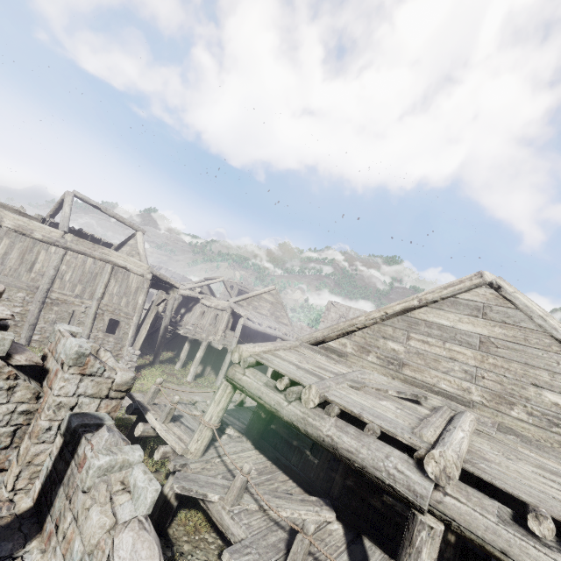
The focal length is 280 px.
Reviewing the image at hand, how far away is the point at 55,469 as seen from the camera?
16.3 ft

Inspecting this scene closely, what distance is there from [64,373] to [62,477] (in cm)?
170

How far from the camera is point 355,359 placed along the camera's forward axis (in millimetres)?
7676

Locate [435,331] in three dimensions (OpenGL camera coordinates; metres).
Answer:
(3.70, -1.23, -6.70)

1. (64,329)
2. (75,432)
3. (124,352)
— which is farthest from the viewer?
(124,352)

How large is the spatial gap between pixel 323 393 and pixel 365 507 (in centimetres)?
291

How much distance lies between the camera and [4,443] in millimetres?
4988

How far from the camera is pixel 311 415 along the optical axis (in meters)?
5.22

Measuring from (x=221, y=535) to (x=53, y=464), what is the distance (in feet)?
13.6

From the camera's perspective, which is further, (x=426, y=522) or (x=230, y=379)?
(x=230, y=379)

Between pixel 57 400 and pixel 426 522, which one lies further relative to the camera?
pixel 57 400

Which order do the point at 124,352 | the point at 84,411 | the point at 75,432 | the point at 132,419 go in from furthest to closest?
1. the point at 124,352
2. the point at 132,419
3. the point at 84,411
4. the point at 75,432

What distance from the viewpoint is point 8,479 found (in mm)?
5008

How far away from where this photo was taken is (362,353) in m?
7.61

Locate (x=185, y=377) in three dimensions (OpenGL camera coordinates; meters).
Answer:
(-6.43, -6.54, -18.95)

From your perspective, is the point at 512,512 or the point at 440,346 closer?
the point at 512,512

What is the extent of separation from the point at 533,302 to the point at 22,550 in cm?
994

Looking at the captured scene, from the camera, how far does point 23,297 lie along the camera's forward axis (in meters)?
13.5

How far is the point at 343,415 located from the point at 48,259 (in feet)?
51.6

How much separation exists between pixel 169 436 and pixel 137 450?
6.46 feet

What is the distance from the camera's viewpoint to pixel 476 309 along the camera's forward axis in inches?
249

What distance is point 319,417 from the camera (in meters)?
5.14

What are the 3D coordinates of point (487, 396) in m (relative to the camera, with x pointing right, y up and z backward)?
(4.25, -2.38, -5.75)
